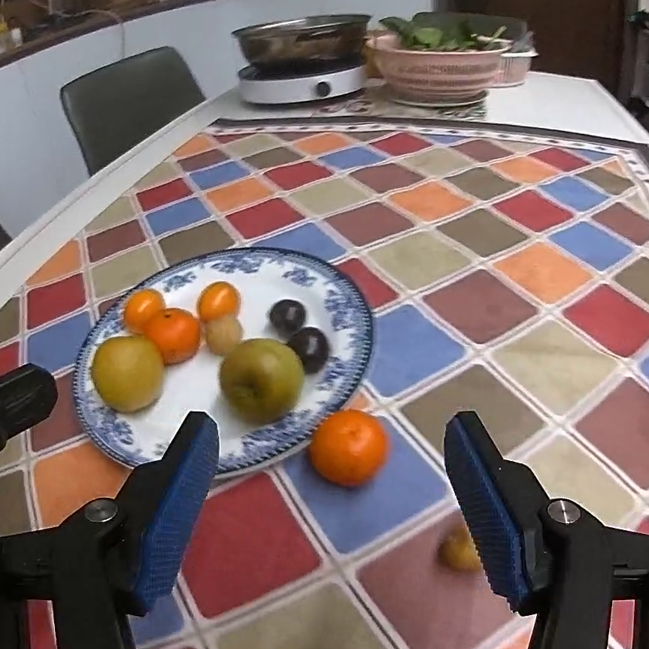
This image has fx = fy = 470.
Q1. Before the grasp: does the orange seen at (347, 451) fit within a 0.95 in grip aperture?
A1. no

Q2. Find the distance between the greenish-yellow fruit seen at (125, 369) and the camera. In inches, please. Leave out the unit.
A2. 10.2

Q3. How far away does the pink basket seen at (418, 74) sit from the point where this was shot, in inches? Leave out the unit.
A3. 26.2

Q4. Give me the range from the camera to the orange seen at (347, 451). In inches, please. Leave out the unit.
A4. 8.6

